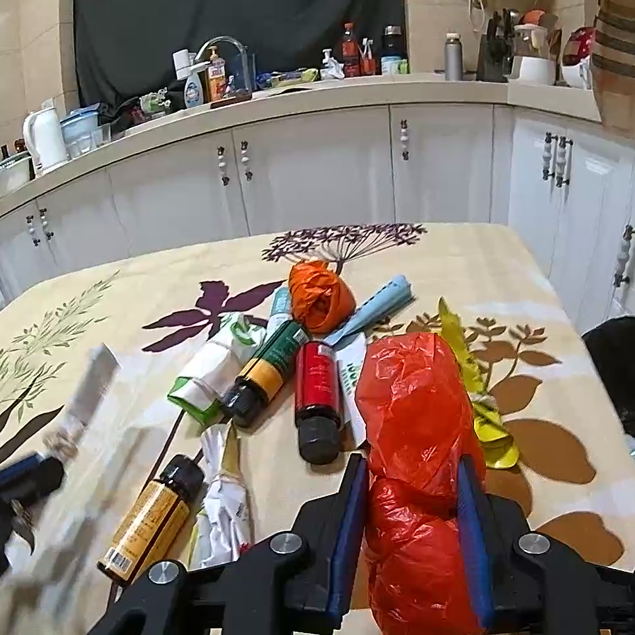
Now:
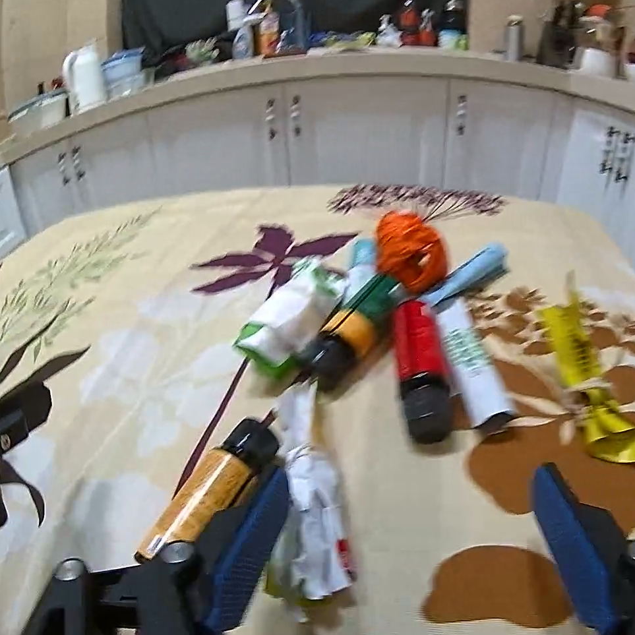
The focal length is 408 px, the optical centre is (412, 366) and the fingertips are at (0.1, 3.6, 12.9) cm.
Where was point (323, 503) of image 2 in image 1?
[230, 517]
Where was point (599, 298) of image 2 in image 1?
[500, 313]
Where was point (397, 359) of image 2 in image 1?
[295, 396]
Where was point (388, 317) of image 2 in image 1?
[293, 359]
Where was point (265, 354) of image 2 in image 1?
[192, 402]
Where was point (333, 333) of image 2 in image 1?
[246, 379]
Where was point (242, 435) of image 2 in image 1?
[173, 468]
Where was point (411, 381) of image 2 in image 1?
[303, 413]
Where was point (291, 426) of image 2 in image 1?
[210, 459]
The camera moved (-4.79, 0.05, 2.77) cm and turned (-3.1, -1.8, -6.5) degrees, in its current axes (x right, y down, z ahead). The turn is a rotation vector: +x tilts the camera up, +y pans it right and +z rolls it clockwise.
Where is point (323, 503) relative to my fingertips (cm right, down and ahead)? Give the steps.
In image 1: (230, 517)
Lens distortion: too large to triangulate
Depth ≈ 12.4 cm
Right of the camera ≈ -2.9 cm
Down from the camera ≈ 4.4 cm
Offset = (right, down, depth) − fingertips = (-2.9, 4.4, 12.4) − (0.1, 3.6, 12.9) = (-3.0, 0.8, -0.5) cm
If I closed now, would that point be between the fingertips? maybe
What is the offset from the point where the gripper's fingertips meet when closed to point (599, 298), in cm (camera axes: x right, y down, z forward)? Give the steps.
In image 1: (500, 313)
Lens distortion: too large to triangulate
Depth ≈ 24.9 cm
Right of the camera ≈ 12.4 cm
Down from the camera ≈ -4.6 cm
Offset = (right, down, depth) − fingertips = (12.4, -4.6, 24.9) − (0.1, 3.6, 12.9) = (12.3, -8.2, 12.0) cm
If I closed now, would that point be between the fingertips? no
